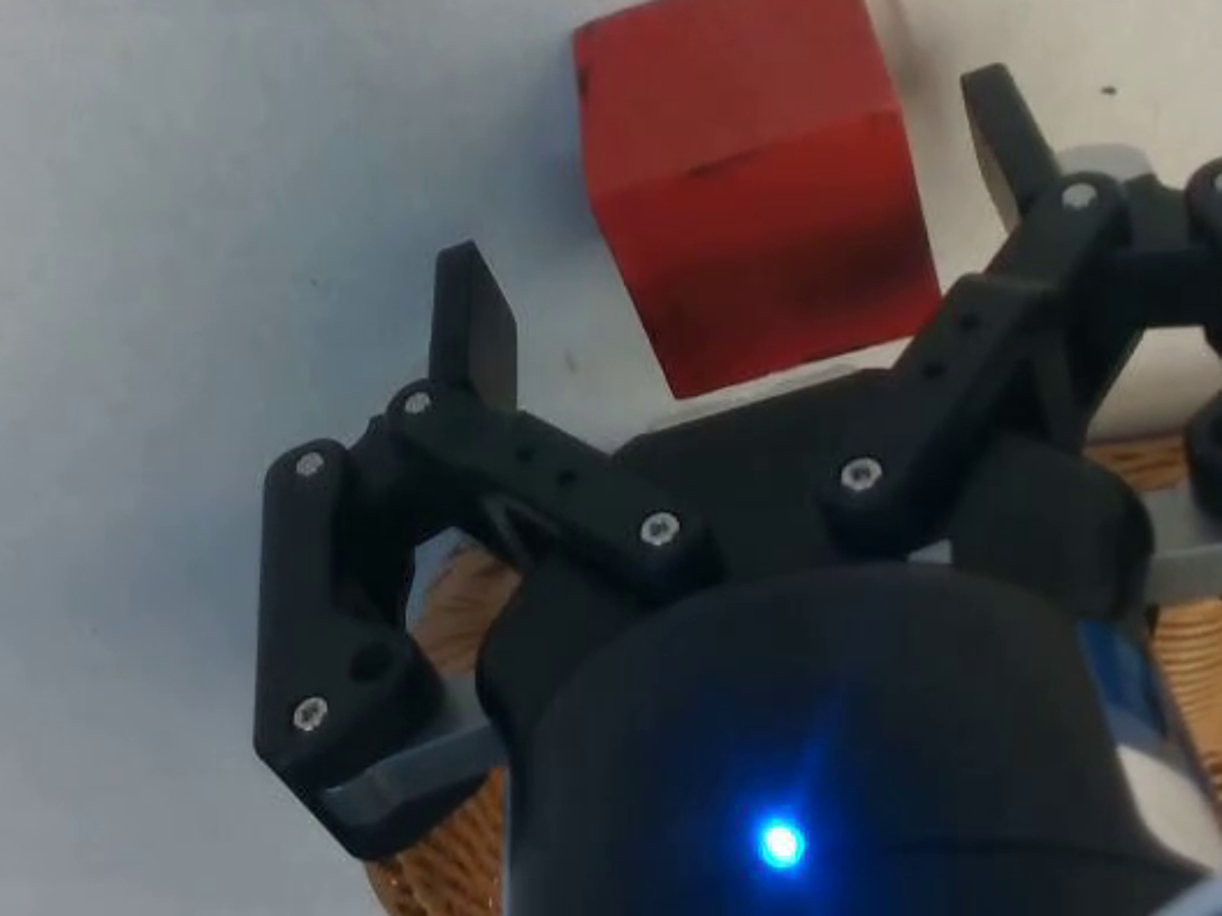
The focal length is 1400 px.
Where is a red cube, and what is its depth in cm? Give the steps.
Pixel: (743, 128)
Edge pixels: (603, 229), (903, 125)
Apparent size = √((903 − 603)² + (229 − 125)²) = 318 px
Real size ≈ 4.7 cm
Distance from the camera = focal length × real size / apparent size = 1400 × 4.7 / 318 = 20.7 cm
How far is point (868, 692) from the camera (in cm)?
11.2
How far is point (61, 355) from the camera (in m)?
0.302
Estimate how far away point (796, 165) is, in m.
0.211
